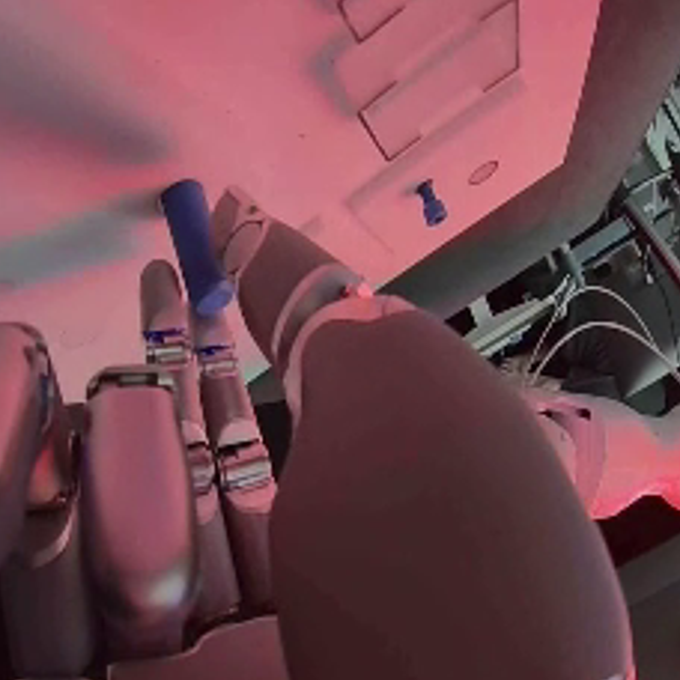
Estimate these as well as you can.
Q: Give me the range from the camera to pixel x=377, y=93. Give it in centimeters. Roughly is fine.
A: 13 centimetres
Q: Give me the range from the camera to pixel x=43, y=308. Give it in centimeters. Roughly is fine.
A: 16 centimetres
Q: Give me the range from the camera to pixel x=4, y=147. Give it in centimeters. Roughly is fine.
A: 9 centimetres
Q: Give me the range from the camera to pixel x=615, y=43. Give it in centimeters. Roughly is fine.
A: 20 centimetres
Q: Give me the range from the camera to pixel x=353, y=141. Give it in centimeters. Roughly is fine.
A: 18 centimetres
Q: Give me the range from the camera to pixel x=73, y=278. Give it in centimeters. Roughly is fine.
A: 16 centimetres
